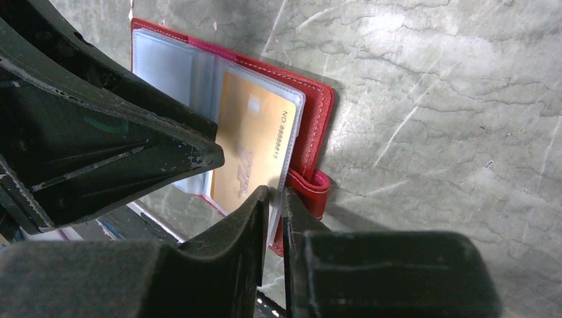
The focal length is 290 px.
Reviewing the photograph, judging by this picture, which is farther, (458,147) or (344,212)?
(344,212)

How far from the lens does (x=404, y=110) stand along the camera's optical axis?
11.4 centimetres

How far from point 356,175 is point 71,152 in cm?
12.5

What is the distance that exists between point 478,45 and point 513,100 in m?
0.022

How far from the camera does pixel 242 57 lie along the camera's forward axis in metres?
0.150

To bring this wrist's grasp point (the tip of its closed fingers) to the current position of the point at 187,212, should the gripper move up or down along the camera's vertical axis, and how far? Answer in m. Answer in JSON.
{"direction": "down", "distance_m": 0.025}

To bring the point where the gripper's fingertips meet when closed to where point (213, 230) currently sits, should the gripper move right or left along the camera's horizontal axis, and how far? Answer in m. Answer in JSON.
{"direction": "left", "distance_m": 0.017}

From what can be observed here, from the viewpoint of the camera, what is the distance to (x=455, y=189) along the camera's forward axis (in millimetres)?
112

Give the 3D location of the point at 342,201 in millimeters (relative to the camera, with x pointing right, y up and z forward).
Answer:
(28, -21, 142)

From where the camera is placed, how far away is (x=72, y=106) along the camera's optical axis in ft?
0.363

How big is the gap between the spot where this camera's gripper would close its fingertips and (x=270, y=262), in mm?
61

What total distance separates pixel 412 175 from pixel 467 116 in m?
0.031

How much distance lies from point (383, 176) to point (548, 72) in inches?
2.54

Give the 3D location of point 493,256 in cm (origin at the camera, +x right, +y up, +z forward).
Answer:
(8.0, -3.8, 11.0)

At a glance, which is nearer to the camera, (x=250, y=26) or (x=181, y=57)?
(x=250, y=26)

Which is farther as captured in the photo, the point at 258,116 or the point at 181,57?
the point at 181,57

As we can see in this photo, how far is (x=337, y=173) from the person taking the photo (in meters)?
0.140

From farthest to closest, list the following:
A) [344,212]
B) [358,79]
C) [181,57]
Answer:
[181,57], [344,212], [358,79]

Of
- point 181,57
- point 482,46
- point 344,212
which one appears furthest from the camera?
point 181,57

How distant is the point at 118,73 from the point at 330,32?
0.335ft

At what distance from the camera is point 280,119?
0.452 feet

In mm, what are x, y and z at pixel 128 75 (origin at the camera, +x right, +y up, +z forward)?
(-79, 41, 142)

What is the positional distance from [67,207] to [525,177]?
0.183 meters

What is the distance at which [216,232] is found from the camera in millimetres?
87

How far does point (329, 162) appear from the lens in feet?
0.461

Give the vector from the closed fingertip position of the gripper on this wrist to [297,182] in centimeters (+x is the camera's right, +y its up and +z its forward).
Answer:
(1.2, 0.6, -0.5)

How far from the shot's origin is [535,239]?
0.332ft
